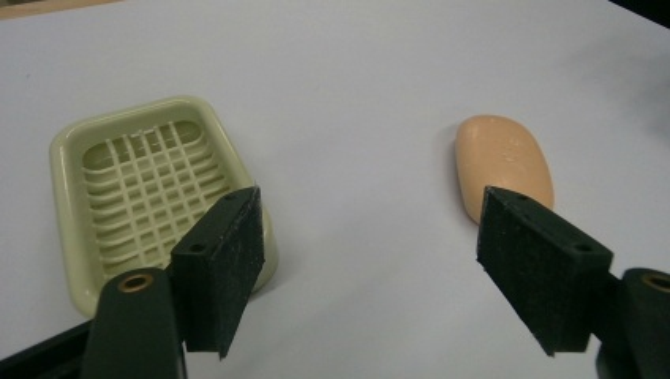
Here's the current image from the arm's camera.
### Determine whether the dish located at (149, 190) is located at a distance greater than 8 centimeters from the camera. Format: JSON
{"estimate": true}

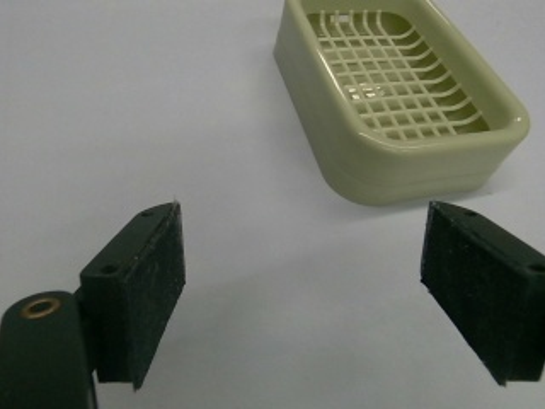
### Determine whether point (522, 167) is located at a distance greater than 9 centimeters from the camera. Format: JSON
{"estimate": true}

